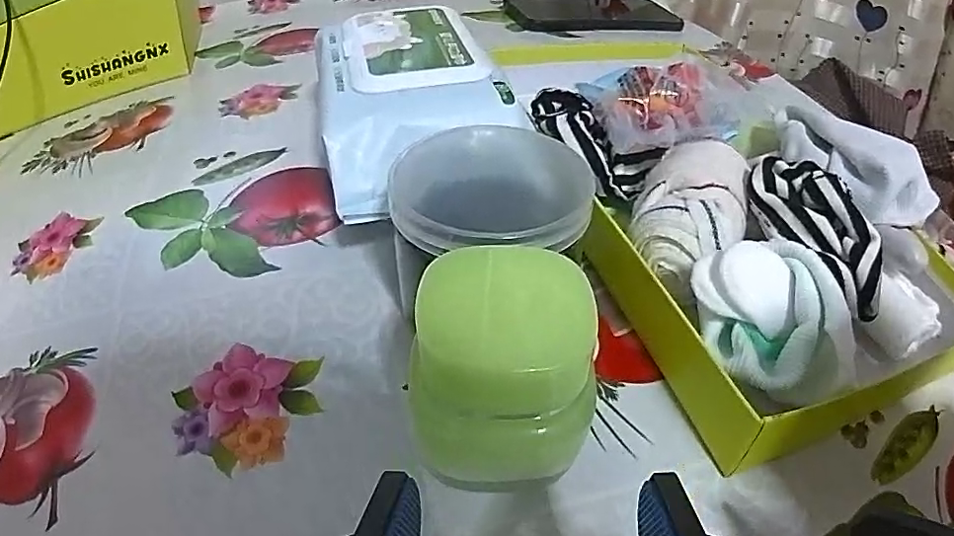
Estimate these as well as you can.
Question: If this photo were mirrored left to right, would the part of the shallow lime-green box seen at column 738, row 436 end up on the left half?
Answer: Yes.

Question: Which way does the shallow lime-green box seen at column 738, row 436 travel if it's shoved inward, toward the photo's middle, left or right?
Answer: Left.

